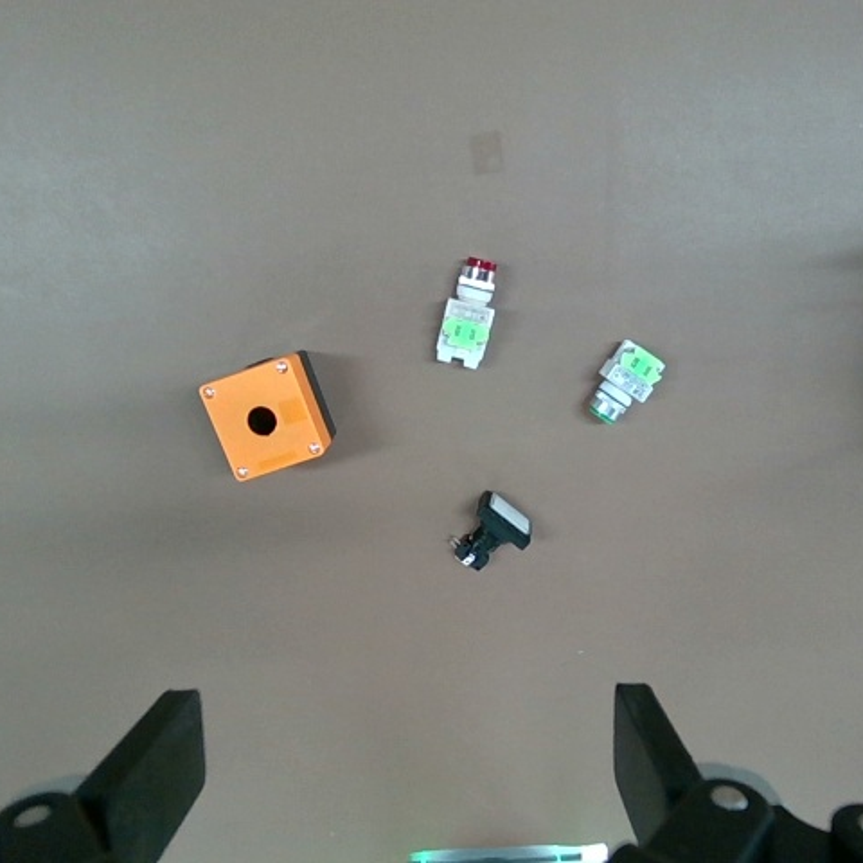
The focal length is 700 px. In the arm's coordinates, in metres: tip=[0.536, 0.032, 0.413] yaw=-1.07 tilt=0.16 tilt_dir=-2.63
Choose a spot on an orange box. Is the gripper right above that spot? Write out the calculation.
Orange box: pixel (268, 414)
Spot straight below the gripper: (442, 390)
Gap right in the image ≈ -0.130 m
Gap up in the image ≈ -0.007 m
Image right, in the arm's axes = (cos(yaw), sin(yaw)) = (cos(-1.07), sin(-1.07)) = (0.480, -0.877)
Image up, in the arm's axes = (-sin(yaw), cos(yaw)) = (0.877, 0.480)
Move = gap right × image right + gap up × image up = -0.130 × (0.480, -0.877) + (-0.007) × (0.877, 0.480) = (-0.069, 0.111) m
New position = tip + move = (0.536, 0.032) + (-0.069, 0.111) = (0.467, 0.143) m
Distance to move = √((-0.069)² + 0.111²) = 0.131 m
Lined up (within 0.02 m)? 0.131 ≥ 0.02, so no
